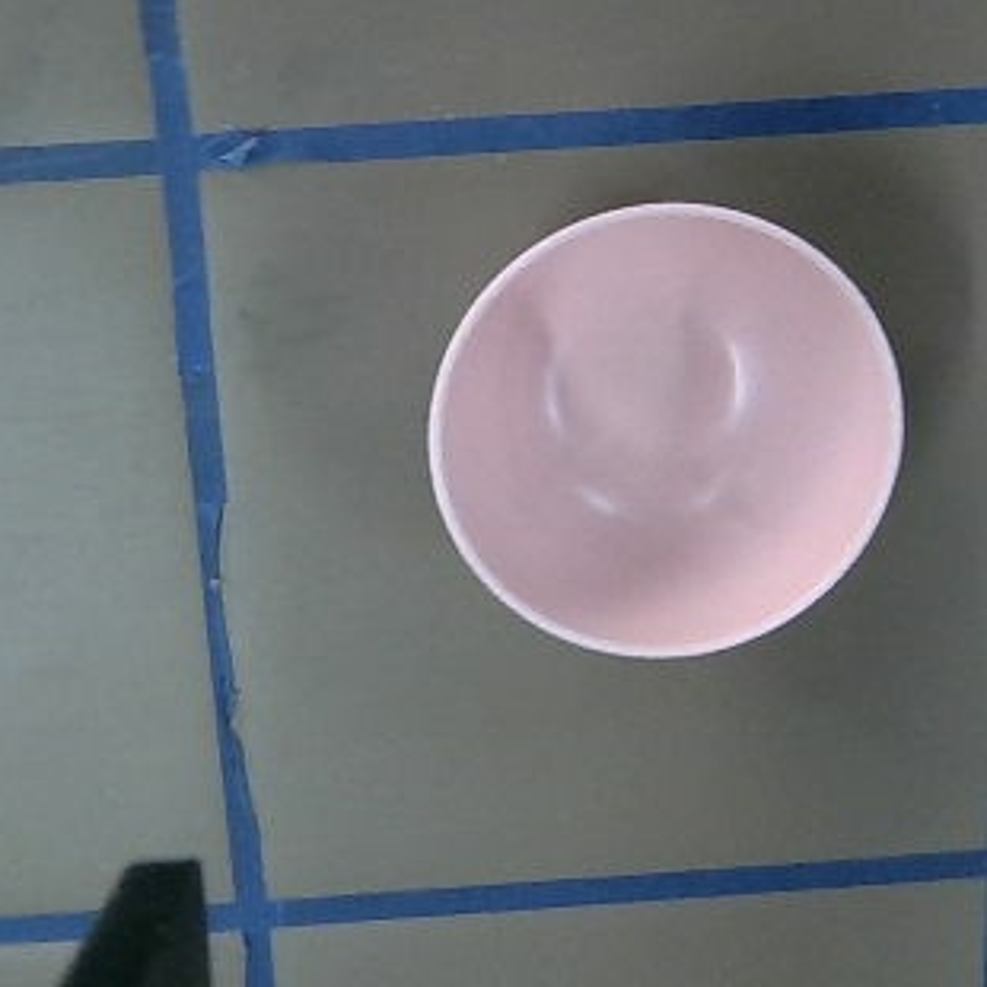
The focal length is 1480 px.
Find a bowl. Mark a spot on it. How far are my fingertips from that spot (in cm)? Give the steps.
Where the fingertips would meet: pixel (648, 887), depth ≈ 16.0 cm
Bowl: pixel (663, 431), depth ≈ 42.0 cm
Forward = object depth − fingertip depth = 42.0 − 16.0 = 26.0 cm
Right of the fingertips ≈ 2.4 cm
Down from the fingertips ≈ -3.6 cm
Straight-line distance = √(forward² + right² + down²) = √(26.0² + 2.4² + (-3.6)²) = 26.4 cm
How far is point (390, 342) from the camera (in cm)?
41.8
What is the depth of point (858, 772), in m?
0.456
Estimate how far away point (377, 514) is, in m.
0.430
